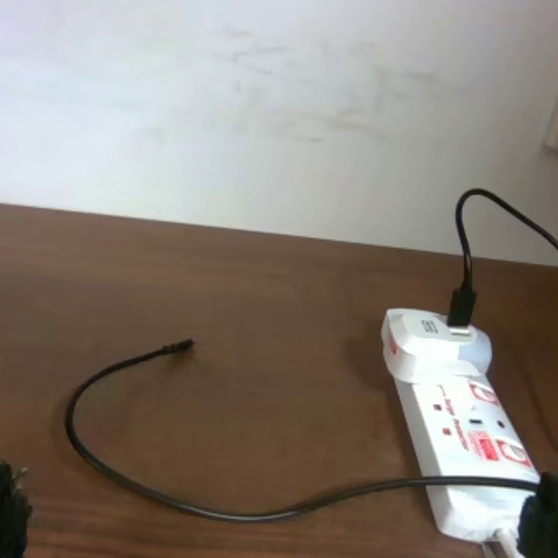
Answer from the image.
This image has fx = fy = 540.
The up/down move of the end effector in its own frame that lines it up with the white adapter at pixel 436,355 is 11.4 centimeters down.
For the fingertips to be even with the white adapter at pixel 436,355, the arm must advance 23.9 centimeters.
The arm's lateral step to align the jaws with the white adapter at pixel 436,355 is 10.4 centimeters right.
